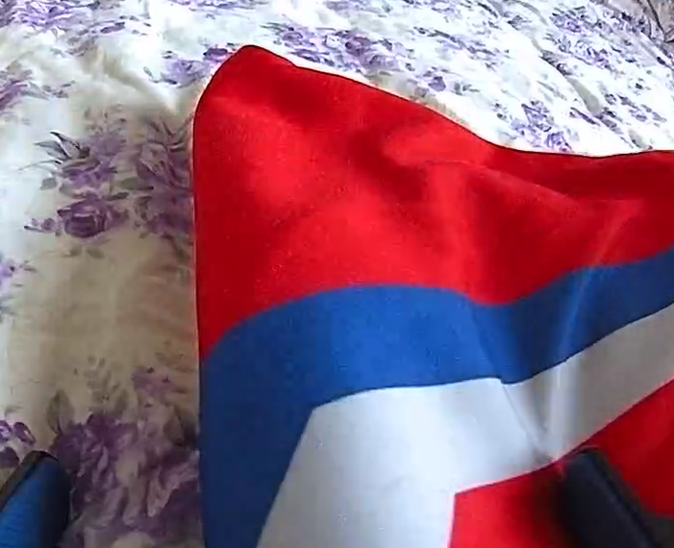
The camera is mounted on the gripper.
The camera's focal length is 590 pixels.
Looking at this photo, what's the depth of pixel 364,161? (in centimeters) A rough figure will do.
15 centimeters
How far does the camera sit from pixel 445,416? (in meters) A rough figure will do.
0.09 meters
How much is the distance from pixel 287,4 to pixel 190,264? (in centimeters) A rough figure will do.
24 centimeters
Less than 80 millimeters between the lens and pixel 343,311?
No
